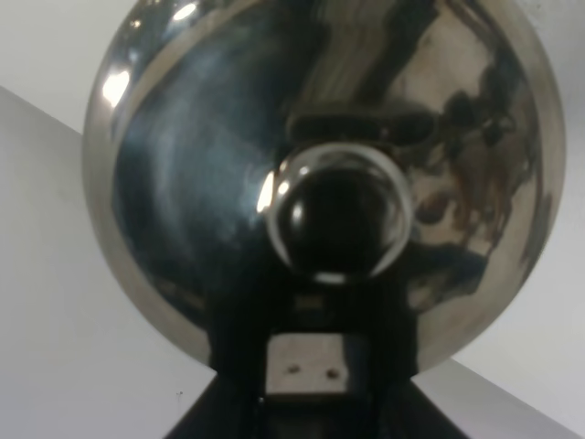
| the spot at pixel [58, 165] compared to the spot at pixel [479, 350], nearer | The spot at pixel [479, 350] |
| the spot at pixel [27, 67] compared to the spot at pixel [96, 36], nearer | The spot at pixel [96, 36] |
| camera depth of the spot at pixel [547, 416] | 45.4 centimeters |
